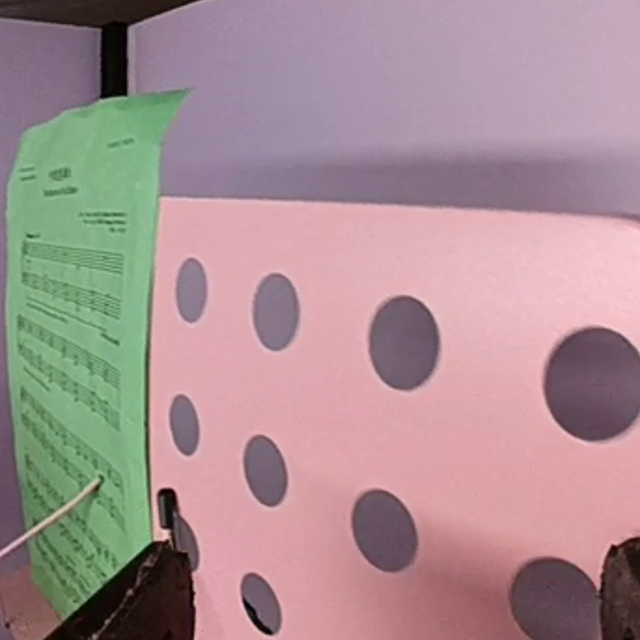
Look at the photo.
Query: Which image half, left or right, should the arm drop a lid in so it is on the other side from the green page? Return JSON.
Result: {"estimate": "right"}
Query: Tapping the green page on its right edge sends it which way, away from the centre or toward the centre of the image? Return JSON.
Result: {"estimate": "away from the centre"}
